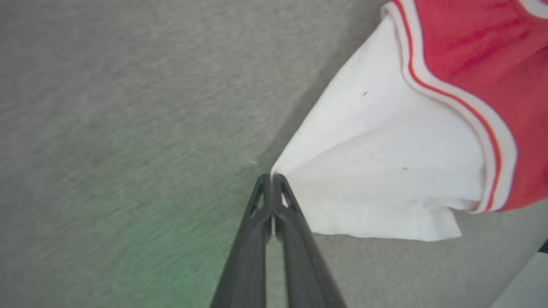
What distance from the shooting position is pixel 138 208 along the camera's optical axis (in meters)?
0.115

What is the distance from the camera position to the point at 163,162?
11.9 centimetres

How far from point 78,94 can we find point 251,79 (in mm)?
95

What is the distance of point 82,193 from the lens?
110 millimetres

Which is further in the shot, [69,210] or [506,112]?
[506,112]

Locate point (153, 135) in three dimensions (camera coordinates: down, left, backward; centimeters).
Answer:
(-0.7, 6.7, -11.8)

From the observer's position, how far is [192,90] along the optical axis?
0.406 ft

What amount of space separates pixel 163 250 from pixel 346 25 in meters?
0.188

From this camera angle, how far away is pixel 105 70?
114 millimetres

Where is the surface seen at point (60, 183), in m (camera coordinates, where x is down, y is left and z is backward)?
(0.019, 0.113, -0.108)

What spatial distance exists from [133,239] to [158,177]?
3.7 centimetres

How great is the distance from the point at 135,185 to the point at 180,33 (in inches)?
3.63

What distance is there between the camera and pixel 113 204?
4.43 inches

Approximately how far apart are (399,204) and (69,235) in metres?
0.201

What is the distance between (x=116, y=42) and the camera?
0.381 feet

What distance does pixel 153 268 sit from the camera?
0.116m

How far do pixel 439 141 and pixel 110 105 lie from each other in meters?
0.211

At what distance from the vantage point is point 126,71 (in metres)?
0.117

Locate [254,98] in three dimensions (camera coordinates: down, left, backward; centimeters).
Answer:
(-3.1, 1.1, -13.1)

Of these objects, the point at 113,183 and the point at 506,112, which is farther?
the point at 506,112
